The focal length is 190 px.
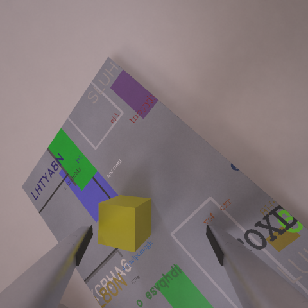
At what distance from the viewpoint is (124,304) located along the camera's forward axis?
0.151 metres

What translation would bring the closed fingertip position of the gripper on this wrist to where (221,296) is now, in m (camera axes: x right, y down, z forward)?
(0.047, 0.044, 0.000)

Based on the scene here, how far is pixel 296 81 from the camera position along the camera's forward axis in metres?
0.121

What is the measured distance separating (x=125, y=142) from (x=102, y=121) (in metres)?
0.030

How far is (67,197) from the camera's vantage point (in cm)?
17.3

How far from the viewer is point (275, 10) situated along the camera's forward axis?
0.125m

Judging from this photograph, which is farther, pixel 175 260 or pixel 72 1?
pixel 72 1

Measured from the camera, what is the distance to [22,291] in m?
0.070

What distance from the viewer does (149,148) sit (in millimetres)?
144

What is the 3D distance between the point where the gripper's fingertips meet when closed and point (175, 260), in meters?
0.034

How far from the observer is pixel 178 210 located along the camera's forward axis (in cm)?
13.6

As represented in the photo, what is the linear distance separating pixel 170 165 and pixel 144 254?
0.072 meters

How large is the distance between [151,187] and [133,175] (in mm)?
18

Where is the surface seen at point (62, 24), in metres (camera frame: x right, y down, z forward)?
(-0.095, -0.135, 0.191)

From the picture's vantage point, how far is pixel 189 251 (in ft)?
0.437

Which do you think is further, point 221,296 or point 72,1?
point 72,1

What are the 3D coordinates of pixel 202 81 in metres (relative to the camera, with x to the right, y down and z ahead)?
(0.036, -0.055, 0.141)

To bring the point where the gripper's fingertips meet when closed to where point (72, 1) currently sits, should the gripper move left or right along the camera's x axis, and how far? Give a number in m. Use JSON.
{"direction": "left", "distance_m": 0.080}

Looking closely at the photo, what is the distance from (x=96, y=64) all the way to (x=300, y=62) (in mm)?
159

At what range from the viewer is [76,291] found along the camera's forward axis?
18.3 cm

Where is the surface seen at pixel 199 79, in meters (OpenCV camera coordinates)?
(0.034, -0.056, 0.142)

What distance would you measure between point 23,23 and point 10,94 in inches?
3.28

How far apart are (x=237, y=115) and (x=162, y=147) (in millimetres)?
57
